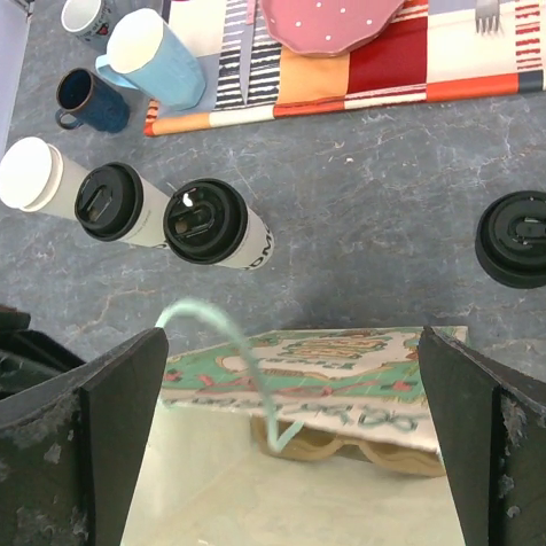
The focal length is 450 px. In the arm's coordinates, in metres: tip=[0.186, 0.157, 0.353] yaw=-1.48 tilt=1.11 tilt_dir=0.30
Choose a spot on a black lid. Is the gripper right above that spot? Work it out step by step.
Black lid: pixel (530, 232)
Going straight down, the gripper lands at: (419, 358)
Error right in the picture: about 0.111 m
Error up in the picture: about 0.111 m
Picture right, in the arm's axes = (cos(yaw), sin(yaw)) = (cos(-1.48), sin(-1.48)) = (0.091, -0.996)
Picture up, in the arm's axes = (-sin(yaw), cos(yaw)) = (0.996, 0.091)
Move = error right * picture right + error up * picture up = 0.111 * (0.091, -0.996) + 0.111 * (0.996, 0.091) = (0.121, -0.100) m
Target = tip + move = (0.186, 0.157) + (0.121, -0.100) = (0.307, 0.057) m
Distance to move = sqrt(0.121^2 + (-0.100)^2) = 0.157 m
Lined up (within 0.02 m)? 0.157 >= 0.02, so no
